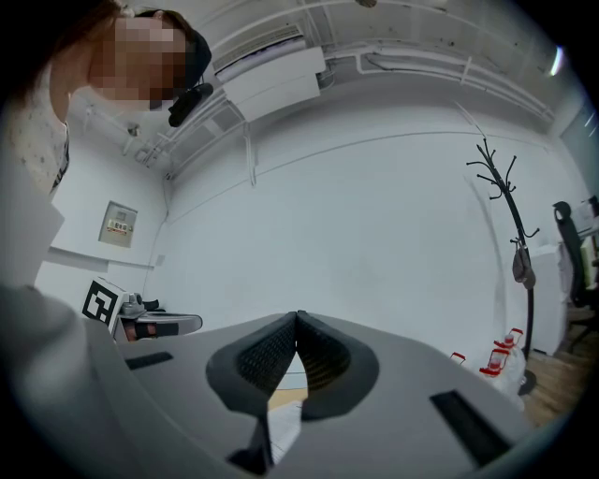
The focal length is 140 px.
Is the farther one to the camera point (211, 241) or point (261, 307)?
point (211, 241)

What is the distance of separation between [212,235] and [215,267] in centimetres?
31.0

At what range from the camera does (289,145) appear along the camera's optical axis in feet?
3.914

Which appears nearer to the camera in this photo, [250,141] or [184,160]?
[250,141]

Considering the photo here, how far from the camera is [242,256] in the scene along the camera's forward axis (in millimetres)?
1056

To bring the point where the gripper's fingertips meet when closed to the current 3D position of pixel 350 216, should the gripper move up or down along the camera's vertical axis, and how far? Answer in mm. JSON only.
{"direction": "up", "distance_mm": 212}

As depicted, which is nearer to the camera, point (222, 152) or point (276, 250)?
point (276, 250)

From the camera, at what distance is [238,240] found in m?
1.103

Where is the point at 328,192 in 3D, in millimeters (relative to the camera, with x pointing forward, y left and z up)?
(954, -210, 347)

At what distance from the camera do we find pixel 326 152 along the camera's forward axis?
1.040 m

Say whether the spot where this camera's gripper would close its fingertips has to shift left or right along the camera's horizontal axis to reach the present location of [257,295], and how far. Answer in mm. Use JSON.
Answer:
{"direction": "left", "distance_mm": 280}

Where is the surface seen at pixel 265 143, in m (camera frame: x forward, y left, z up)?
(1.318, 0.353, 1.051)

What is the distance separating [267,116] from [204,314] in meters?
2.393

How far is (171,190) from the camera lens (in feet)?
5.868

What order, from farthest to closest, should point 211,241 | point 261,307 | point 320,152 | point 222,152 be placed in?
point 222,152, point 211,241, point 320,152, point 261,307

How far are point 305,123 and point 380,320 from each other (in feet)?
5.940

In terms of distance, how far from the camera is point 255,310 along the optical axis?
0.926 meters

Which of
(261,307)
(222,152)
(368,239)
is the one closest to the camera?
(368,239)

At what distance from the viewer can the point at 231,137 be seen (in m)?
1.523

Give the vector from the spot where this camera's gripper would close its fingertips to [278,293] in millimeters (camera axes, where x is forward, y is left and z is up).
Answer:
(798, 125, -293)

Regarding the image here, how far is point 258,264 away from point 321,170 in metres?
0.849

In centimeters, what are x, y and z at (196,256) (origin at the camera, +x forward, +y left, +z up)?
(124.3, 103.2, -15.5)

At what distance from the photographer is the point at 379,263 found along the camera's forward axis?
750mm

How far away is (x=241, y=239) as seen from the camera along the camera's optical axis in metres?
1.096

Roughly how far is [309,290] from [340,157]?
3.299 ft

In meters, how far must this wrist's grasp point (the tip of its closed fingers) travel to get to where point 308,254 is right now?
0.798

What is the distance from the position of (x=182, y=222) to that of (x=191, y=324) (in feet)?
6.066
